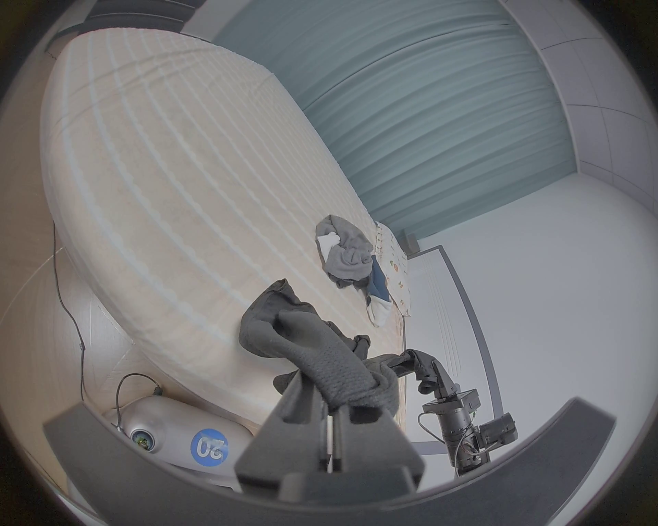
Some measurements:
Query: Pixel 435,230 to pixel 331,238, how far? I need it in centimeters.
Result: ~158.8 cm.
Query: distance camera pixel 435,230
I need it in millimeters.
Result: ~1692 mm.
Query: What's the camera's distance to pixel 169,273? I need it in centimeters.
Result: ~21.1 cm.
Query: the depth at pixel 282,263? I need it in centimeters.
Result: ~42.4 cm.
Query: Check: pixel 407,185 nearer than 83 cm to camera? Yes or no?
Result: No.
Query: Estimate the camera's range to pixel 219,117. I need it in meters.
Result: ~0.379 m.
